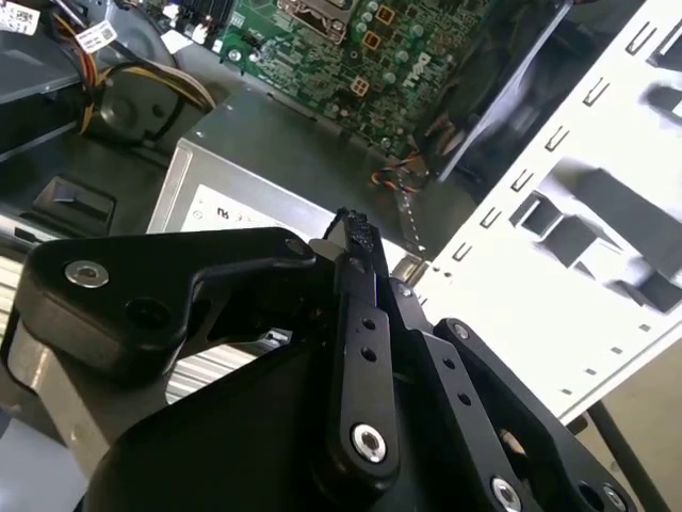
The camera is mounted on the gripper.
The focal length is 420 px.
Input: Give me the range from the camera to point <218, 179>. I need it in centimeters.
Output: About 21.0 cm from the camera.
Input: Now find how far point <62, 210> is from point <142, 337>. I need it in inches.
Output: Just about 7.8 in.
